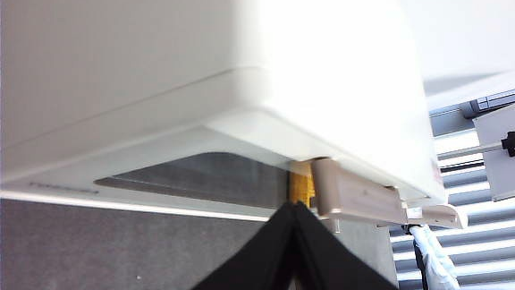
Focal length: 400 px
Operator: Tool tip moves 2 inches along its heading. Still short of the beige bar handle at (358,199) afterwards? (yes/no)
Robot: Yes.
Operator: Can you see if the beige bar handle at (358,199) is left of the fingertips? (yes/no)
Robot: No.
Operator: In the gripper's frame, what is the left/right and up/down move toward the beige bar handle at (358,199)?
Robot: Right 1.4 inches / down 1.5 inches.
